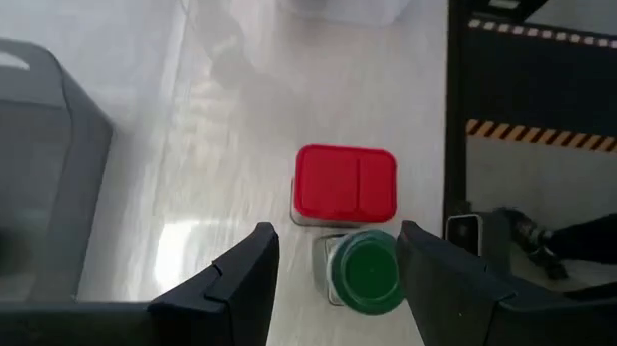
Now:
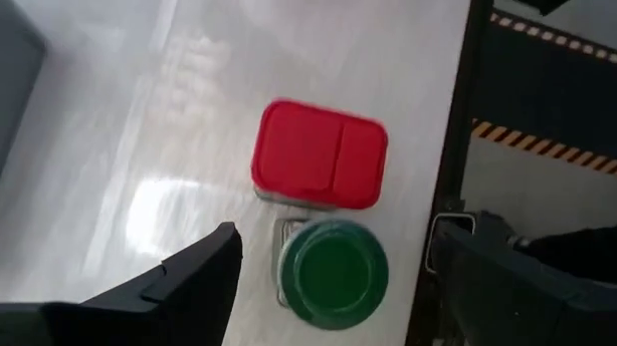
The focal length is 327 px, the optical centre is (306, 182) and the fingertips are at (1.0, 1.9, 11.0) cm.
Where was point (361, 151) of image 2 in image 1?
[376, 176]
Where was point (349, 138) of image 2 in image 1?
[365, 167]
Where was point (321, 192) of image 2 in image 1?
[351, 211]
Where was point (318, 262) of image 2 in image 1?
[358, 264]
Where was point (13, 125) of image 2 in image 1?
[95, 193]
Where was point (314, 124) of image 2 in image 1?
[337, 161]
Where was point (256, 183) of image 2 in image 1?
[300, 212]
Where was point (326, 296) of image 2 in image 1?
[367, 289]
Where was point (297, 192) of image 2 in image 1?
[333, 214]
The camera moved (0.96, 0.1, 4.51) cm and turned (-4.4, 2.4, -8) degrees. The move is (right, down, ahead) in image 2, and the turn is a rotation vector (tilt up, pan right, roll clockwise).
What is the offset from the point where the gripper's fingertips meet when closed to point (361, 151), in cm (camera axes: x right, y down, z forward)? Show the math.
Match in image 1: (376, 176)
Lens distortion: small
With the camera's turn undone = (376, 176) rotated by (4.4, -2.4, 8) degrees = (364, 160)
Parallax in y = 160 − 151 = 9 px, too small to triangulate
Estimated depth ≈ 15.8 cm
Right of the camera = (x − centre x) × depth ÷ focal length = (361 − 306) × 15.8 ÷ 327 = 2.7 cm
Down from the camera = (y − centre y) × depth ÷ focal length = (151 − 182) × 15.8 ÷ 327 = -1.5 cm
Offset = (right, down, depth) − fingertips = (2.7, -1.5, 15.8) − (1.0, 1.9, 11.0) = (1.7, -3.4, 4.8) cm
Between the fingers? no
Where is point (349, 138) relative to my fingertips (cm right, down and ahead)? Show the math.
Match in image 1: (365, 167)
Lens distortion: small
With the camera's turn undone = (365, 167) rotated by (4.4, -2.4, 8) degrees = (355, 149)
Parallax in y = 149 − 138 = 11 px
Pixels from centre = 149 − 182 = -33 px
Depth = (focal length × move down − pixels from centre × move ahead) ÷ parallax = (327 × 0.1 − (-33) × 4.51) ÷ 11 = (32.7 − (-148.83)) ÷ 11 = 181.53 ÷ 11 = 16.5 cm
Right of the camera = (x − centre x) × depth ÷ focal length = (349 − 306) × 16.5 ÷ 327 = 2.2 cm
Down from the camera = (y − centre y) × depth ÷ focal length = (138 − 182) × 16.5 ÷ 327 = -2.2 cm
Offset = (right, down, depth) − fingertips = (2.2, -2.2, 16.5) − (1.0, 1.9, 11.0) = (1.2, -4.1, 5.5) cm
Between the fingers? no
